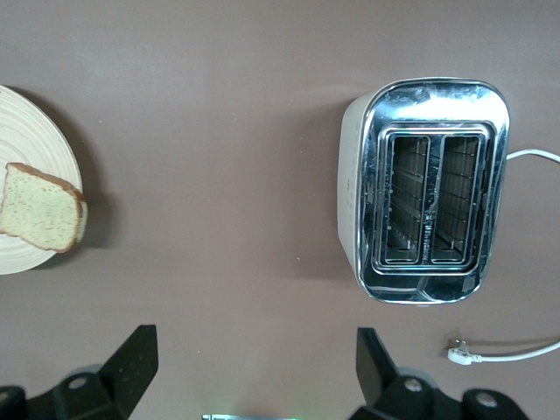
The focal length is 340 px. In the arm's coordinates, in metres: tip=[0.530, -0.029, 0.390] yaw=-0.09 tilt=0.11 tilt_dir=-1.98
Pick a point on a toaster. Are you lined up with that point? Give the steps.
Toaster: pixel (423, 152)
Going straight down, the gripper lands at: (281, 195)
Gap right in the picture ≈ 0.157 m
Gap up in the picture ≈ 0.074 m
Picture right, in the arm's axes = (cos(yaw), sin(yaw)) = (cos(-0.09), sin(-0.09)) = (0.996, -0.090)
Picture up, in the arm's axes = (-sin(yaw), cos(yaw)) = (0.090, 0.996)
Move = gap right × picture right + gap up × picture up = 0.157 × (0.996, -0.090) + 0.074 × (0.090, 0.996) = (0.163, 0.060) m
Goal = tip + move = (0.530, -0.029) + (0.163, 0.060) = (0.693, 0.031) m
Length of the move = √(0.163² + 0.060²) = 0.174 m
Lined up (within 0.02 m)? 0.174 ≥ 0.02, so no
